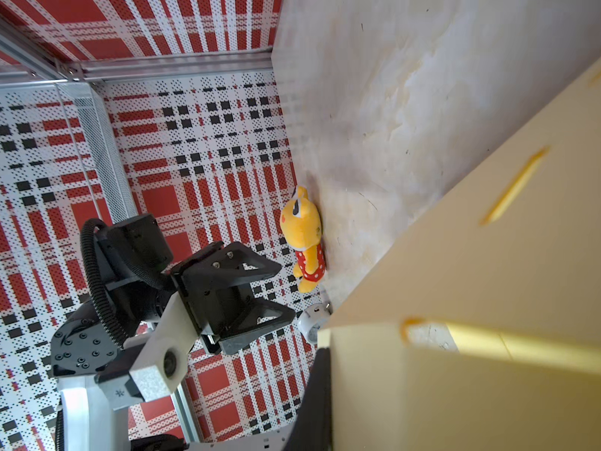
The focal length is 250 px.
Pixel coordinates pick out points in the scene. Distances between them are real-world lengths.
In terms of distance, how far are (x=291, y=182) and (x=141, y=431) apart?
0.725 metres

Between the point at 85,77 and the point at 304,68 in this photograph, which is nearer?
the point at 304,68

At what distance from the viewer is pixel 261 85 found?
27.54 inches

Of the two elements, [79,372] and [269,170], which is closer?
[79,372]

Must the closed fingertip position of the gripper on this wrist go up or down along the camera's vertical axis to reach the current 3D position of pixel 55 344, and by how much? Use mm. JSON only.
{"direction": "down", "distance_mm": 67}

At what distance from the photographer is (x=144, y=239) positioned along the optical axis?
0.302 metres

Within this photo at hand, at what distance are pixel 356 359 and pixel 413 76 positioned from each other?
199 millimetres

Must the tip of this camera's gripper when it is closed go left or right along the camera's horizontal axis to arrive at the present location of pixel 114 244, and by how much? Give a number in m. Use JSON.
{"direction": "left", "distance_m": 0.201}

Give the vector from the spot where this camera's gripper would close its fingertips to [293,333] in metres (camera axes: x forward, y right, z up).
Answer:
(0.685, -0.026, -0.257)

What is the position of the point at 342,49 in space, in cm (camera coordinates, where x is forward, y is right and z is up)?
(28.4, 4.9, 19.1)

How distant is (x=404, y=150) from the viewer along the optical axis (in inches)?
8.58

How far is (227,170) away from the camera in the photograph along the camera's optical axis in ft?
2.308

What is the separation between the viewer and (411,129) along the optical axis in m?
0.202

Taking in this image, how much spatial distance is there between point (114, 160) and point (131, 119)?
0.400 ft

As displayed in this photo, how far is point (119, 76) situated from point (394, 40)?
0.654 m

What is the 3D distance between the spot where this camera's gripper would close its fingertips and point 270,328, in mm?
181

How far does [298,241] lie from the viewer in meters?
0.501

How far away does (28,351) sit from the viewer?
2.130 ft

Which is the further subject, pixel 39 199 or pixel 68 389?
pixel 39 199

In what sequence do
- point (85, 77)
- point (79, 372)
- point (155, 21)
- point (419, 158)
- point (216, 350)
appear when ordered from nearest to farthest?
point (419, 158) → point (216, 350) → point (79, 372) → point (155, 21) → point (85, 77)

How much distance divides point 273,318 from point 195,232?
1.649 feet

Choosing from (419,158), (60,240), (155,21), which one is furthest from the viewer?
(60,240)

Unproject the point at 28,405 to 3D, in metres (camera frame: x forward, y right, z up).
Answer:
(0.660, -0.612, -0.382)

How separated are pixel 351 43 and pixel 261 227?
1.753 feet

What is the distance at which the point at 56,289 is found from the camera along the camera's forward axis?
64.9 cm

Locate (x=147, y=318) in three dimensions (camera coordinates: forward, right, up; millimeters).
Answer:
(322, -177, -102)

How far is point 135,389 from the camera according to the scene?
0.647 ft
